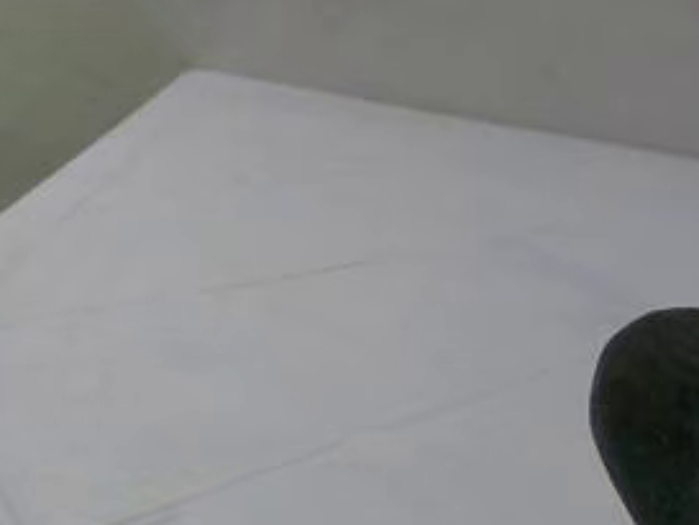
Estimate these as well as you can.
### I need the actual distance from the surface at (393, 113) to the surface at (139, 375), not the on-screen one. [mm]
543

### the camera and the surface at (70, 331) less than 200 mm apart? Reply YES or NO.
NO

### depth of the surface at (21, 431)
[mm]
281

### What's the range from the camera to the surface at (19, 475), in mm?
262

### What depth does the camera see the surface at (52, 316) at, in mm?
355

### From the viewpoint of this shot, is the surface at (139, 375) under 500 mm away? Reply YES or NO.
YES

